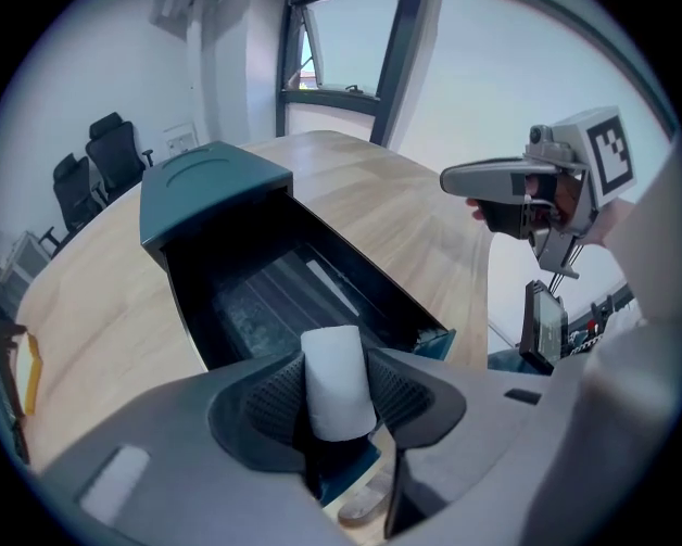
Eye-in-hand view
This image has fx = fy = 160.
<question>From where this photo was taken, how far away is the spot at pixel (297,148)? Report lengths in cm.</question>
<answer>44.4</answer>
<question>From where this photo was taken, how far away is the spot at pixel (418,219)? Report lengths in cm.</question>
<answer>31.2</answer>
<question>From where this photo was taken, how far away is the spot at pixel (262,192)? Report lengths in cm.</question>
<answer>17.3</answer>
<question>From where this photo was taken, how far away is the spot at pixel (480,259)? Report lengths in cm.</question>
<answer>28.0</answer>
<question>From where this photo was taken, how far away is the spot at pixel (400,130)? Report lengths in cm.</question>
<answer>71.2</answer>
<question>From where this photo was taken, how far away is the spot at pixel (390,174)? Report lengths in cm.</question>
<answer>42.7</answer>
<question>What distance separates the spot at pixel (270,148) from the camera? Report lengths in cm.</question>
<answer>42.7</answer>
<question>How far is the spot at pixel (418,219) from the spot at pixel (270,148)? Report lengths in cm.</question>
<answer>49.7</answer>
